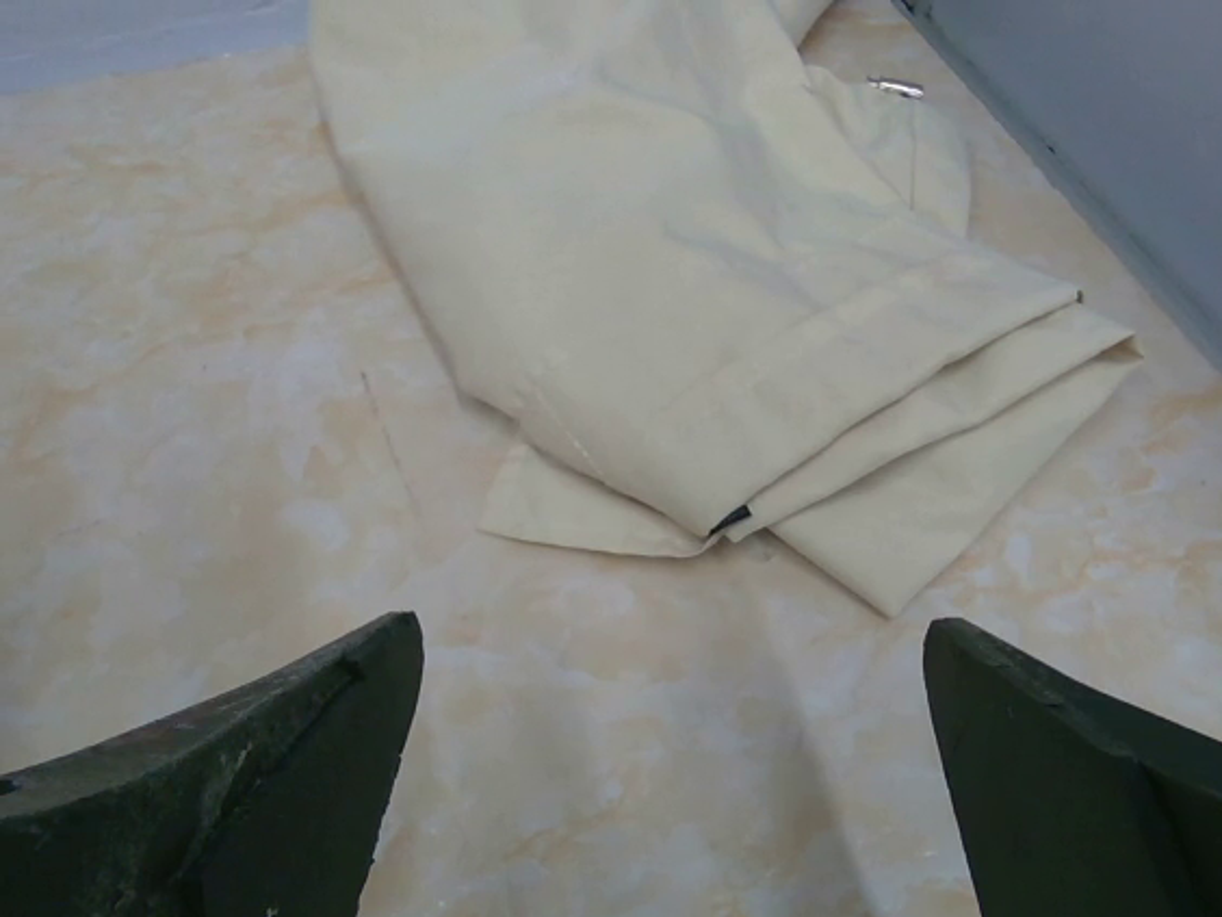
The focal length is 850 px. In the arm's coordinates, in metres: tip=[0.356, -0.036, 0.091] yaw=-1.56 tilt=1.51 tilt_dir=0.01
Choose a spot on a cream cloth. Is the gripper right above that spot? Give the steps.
Cream cloth: pixel (716, 285)
Spot straight below the gripper: (686, 791)
Offset right in the picture ≈ 0.010 m
Offset up in the picture ≈ 0.135 m
Picture right, in the arm's axes = (cos(yaw), sin(yaw)) = (cos(-1.56), sin(-1.56)) = (0.011, -1.000)
Picture up, in the arm's axes = (-sin(yaw), cos(yaw)) = (1.000, 0.011)
Move = offset right × picture right + offset up × picture up = 0.010 × (0.011, -1.000) + 0.135 × (1.000, 0.011) = (0.135, -0.009) m
Goal = tip + move = (0.356, -0.036) + (0.135, -0.009) = (0.491, -0.045) m
Distance to move = √(0.135² + (-0.009)²) = 0.135 m
Lined up (within 0.02 m)? 0.135 ≥ 0.02, so no
